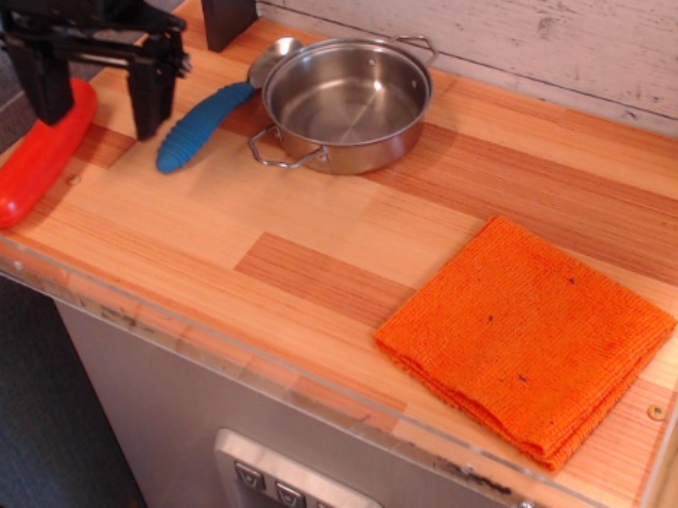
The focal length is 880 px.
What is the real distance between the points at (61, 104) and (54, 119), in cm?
1.0
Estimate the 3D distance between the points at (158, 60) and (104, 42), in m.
0.036
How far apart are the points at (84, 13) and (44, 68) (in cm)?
4.9
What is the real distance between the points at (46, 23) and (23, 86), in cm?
3.5
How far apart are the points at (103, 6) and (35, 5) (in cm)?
4.1
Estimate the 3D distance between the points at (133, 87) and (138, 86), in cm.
0.3
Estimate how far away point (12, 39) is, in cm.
44.2
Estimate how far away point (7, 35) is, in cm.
44.3
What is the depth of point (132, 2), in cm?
44.7
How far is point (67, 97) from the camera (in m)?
0.484
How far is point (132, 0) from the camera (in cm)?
44.8
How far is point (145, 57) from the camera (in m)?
0.432
